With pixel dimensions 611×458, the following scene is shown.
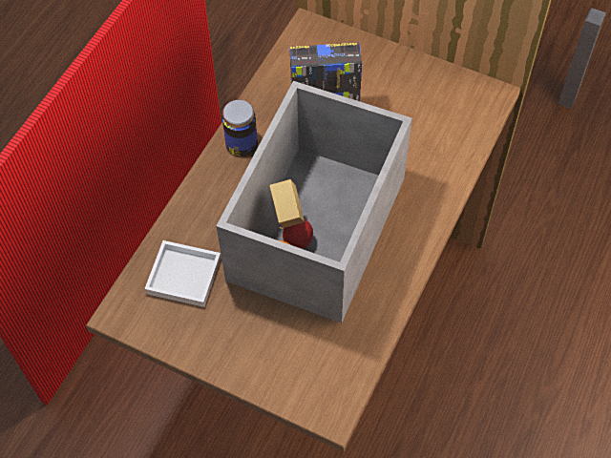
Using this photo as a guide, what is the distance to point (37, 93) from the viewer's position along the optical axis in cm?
331.7

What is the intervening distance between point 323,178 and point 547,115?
128.9 cm

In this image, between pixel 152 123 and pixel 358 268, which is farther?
pixel 152 123

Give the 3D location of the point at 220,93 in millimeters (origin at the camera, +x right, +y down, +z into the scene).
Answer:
(-281, -447, 3309)

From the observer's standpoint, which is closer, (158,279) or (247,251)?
(247,251)

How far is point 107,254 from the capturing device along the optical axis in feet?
8.964

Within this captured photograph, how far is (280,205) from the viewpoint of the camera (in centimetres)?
203.1

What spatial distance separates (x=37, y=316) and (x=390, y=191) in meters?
0.977

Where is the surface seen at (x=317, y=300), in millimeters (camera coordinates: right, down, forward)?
(24, 141, 2000)

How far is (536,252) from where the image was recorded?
2.985 metres

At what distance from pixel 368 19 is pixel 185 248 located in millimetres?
737

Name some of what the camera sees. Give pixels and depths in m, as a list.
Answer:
- jar [240, 128]: 2.169 m
- box [286, 203]: 2.030 m

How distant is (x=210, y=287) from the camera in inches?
81.98

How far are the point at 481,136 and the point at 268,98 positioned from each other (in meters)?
0.498

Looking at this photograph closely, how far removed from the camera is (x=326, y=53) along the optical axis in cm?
213.6

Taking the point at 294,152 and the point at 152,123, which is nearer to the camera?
the point at 294,152

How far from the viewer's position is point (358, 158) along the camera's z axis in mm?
2204

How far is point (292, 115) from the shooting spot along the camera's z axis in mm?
2120
